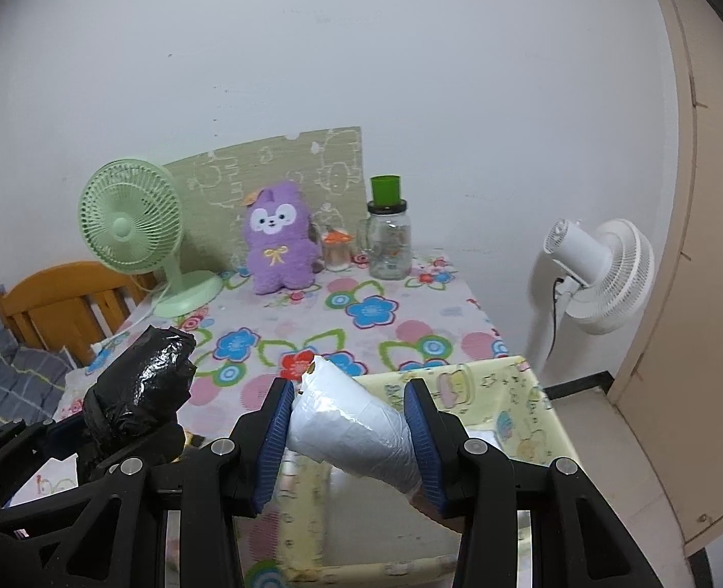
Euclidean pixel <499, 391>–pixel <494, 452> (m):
0.211
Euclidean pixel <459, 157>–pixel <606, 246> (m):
0.398
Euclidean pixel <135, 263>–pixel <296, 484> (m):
0.486
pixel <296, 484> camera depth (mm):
170
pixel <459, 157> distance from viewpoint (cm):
61.6
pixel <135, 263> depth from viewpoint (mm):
448
